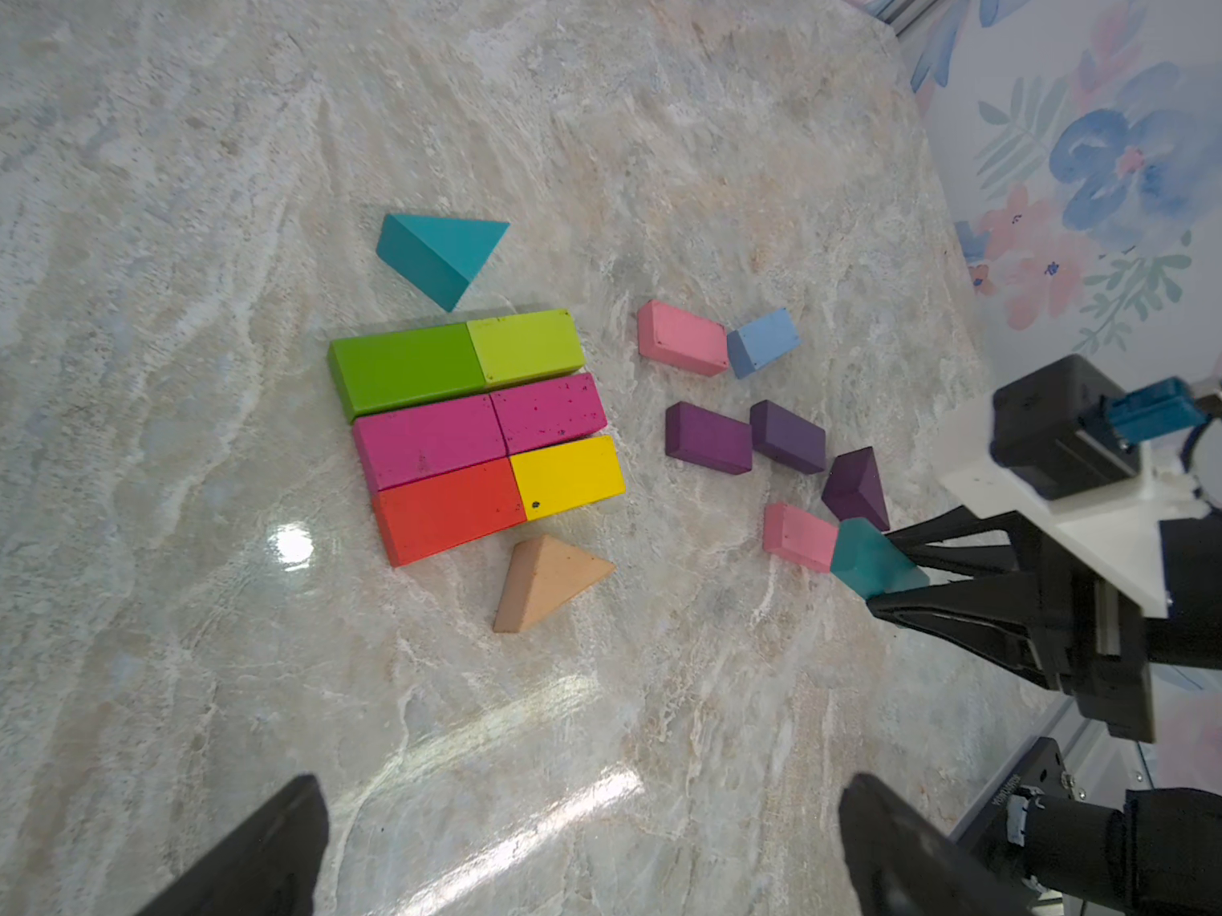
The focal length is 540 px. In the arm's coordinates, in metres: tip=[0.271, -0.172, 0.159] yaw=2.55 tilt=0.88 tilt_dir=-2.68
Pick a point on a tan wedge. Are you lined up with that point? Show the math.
Tan wedge: pixel (545, 584)
Where the gripper would land, going straight down: (400, 711)
Error right in the picture ~ 0.049 m
Error up in the picture ~ 0.047 m
Picture right, in the arm's axes = (cos(yaw), sin(yaw)) = (cos(2.55), sin(2.55)) = (-0.830, 0.558)
Picture up, in the arm's axes = (-sin(yaw), cos(yaw)) = (-0.558, -0.830)
Move = error right * picture right + error up * picture up = 0.049 * (-0.830, 0.558) + 0.047 * (-0.558, -0.830) = (-0.067, -0.012) m
New position = tip + move = (0.271, -0.172) + (-0.067, -0.012) = (0.204, -0.184) m
Distance to move = sqrt((-0.067)**2 + (-0.012)**2) = 0.068 m
Lined up (within 0.02 m)? 0.068 >= 0.02, so no
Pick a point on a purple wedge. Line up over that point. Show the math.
Purple wedge: pixel (857, 489)
Where the gripper would land, going straight down: (400, 711)
Error right in the picture ~ 0.288 m
Error up in the picture ~ 0.119 m
Picture right, in the arm's axes = (cos(yaw), sin(yaw)) = (cos(2.55), sin(2.55)) = (-0.830, 0.558)
Picture up, in the arm's axes = (-sin(yaw), cos(yaw)) = (-0.558, -0.830)
Move = error right * picture right + error up * picture up = 0.288 * (-0.830, 0.558) + 0.119 * (-0.558, -0.830) = (-0.305, 0.062) m
New position = tip + move = (0.271, -0.172) + (-0.305, 0.062) = (-0.034, -0.110) m
Distance to move = sqrt((-0.305)**2 + 0.062**2) = 0.311 m
Lined up before the move (within 0.02 m)? 0.311 >= 0.02, so no
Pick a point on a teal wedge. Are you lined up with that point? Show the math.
Teal wedge: pixel (442, 254)
Where the gripper would land, going straight down: (400, 711)
Error right in the picture ~ -0.005 m (as if seen from straight overhead; perspective puts the point's pixel right of the landing spot)
Error up in the picture ~ 0.177 m
Picture right, in the arm's axes = (cos(yaw), sin(yaw)) = (cos(2.55), sin(2.55)) = (-0.830, 0.558)
Picture up, in the arm's axes = (-sin(yaw), cos(yaw)) = (-0.558, -0.830)
Move = error right * picture right + error up * picture up = -0.005 * (-0.830, 0.558) + 0.177 * (-0.558, -0.830) = (-0.095, -0.150) m
New position = tip + move = (0.271, -0.172) + (-0.095, -0.150) = (0.176, -0.322) m
Distance to move = sqrt((-0.095)**2 + (-0.150)**2) = 0.178 m
Lined up (within 0.02 m)? 0.178 >= 0.02, so no
